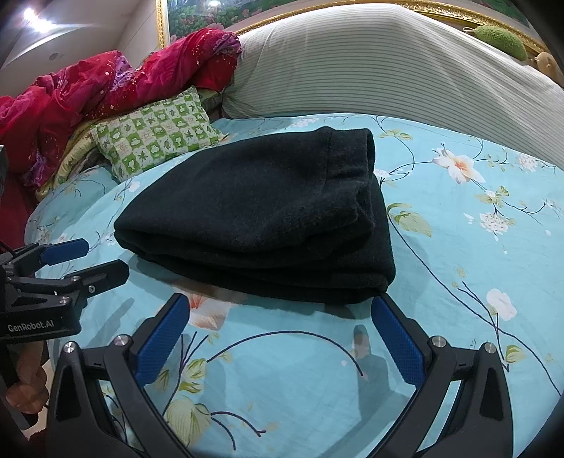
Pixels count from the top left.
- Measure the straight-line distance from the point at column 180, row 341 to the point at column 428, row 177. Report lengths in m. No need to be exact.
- I get 0.33 m.
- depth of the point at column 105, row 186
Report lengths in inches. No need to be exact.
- Close to 15 in.
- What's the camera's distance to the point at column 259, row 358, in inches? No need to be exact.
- It's roughly 4 in from the lens.
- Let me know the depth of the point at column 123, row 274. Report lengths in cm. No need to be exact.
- About 13 cm from the camera.
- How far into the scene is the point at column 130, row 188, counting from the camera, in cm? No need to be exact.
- It's about 34 cm away.
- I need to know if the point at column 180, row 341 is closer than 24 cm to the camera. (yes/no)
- Yes
